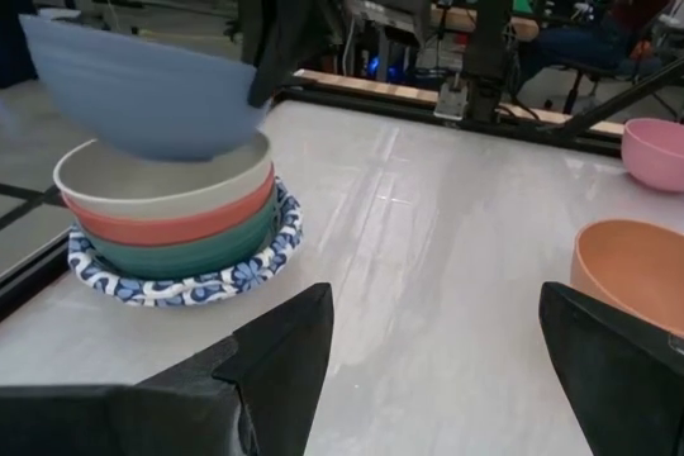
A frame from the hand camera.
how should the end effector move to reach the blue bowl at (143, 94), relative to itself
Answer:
left by 6.4 inches, up by 2.0 inches, forward by 6.2 inches
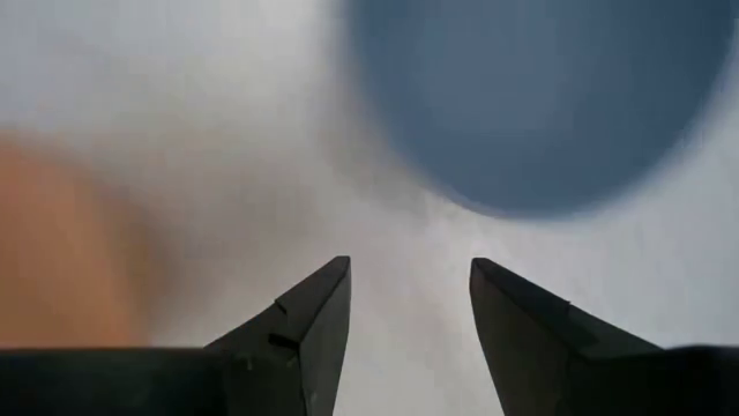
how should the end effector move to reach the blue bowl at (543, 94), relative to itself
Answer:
right by 2.8 inches, up by 1.8 inches, forward by 3.5 inches
